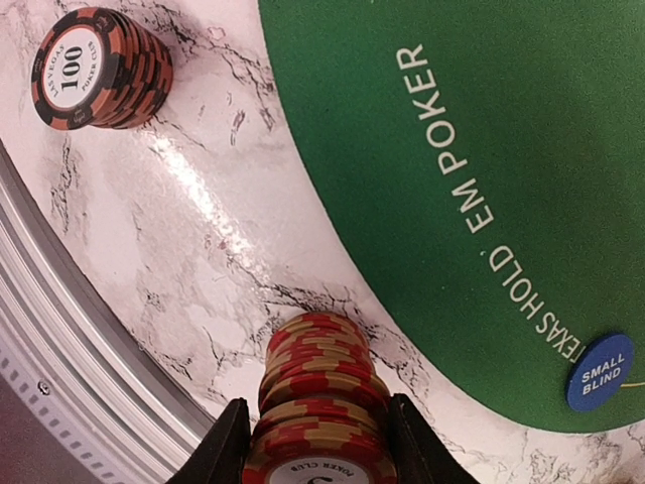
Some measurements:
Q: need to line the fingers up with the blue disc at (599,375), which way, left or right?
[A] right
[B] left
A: [A] right
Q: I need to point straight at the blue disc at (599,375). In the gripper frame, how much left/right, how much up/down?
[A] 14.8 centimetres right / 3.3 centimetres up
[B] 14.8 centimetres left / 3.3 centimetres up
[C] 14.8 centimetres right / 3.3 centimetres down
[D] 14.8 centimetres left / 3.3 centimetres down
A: [C] 14.8 centimetres right / 3.3 centimetres down
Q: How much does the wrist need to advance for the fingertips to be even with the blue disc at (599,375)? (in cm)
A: 2.3 centimetres
